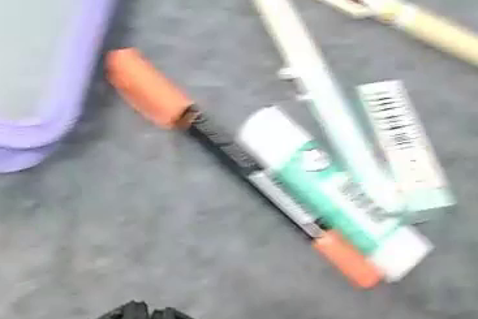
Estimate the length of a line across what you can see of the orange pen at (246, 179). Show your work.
Actual size ≈ 14.1 cm
Edge pixels: (108, 54), (366, 287)
Apparent size = √((366 − 108)² + (287 − 54)²) = 348 px
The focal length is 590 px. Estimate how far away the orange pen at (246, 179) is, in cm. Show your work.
Distance = focal length × actual size / apparent size = 590 × 14.1 / 348 = 23.9 cm
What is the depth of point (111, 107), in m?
0.252
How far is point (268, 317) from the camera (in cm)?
21.6
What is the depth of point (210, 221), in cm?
23.1
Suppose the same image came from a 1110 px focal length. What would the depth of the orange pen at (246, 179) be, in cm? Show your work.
Distance = focal length × actual size / apparent size = 1110 × 14.1 / 348 = 45.0 cm
